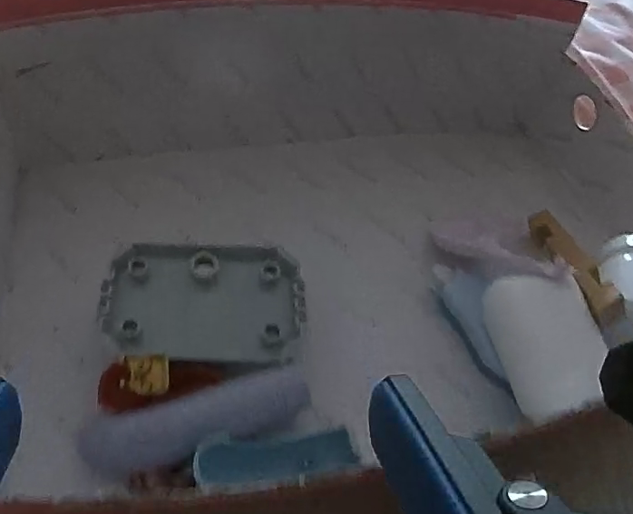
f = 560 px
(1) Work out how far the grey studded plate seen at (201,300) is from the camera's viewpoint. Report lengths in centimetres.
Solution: 18.3 cm
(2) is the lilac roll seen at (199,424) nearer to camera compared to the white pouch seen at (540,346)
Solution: Yep
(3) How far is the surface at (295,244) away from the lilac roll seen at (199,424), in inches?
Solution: 3.7 in
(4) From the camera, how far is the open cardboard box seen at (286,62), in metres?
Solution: 0.226 m
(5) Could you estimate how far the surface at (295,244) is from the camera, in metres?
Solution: 0.227 m
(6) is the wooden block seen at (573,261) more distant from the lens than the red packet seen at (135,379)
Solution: Yep
